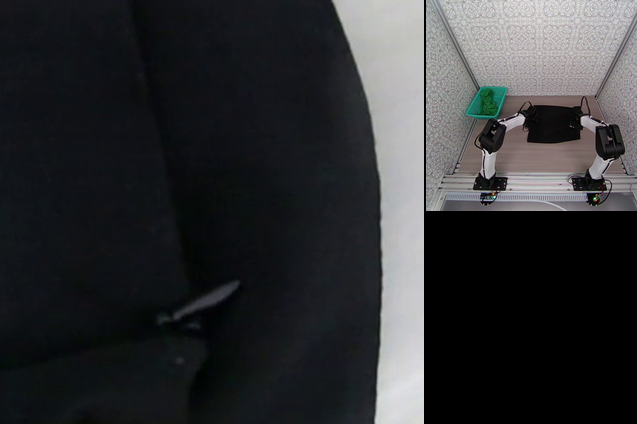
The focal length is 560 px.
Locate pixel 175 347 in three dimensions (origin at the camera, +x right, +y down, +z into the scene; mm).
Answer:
(-7, 26, 104)

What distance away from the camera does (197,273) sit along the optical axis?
10.5 centimetres

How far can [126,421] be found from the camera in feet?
0.334

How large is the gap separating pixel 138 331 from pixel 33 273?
23 mm

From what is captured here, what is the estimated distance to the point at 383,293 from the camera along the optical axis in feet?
0.370

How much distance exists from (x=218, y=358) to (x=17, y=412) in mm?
41

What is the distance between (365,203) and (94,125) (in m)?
0.056

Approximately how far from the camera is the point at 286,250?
106 millimetres

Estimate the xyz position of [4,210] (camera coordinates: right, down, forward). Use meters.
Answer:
(-0.039, 0.000, 0.100)

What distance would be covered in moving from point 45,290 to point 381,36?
0.086m

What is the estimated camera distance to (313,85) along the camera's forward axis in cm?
10.7

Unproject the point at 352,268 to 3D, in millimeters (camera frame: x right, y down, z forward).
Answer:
(29, 11, 109)

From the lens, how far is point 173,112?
104 millimetres

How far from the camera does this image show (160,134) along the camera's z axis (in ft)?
0.341

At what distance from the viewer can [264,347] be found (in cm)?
10.6

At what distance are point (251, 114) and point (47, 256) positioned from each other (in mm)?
47

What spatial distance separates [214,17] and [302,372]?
72mm

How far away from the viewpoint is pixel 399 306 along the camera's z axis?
114 millimetres
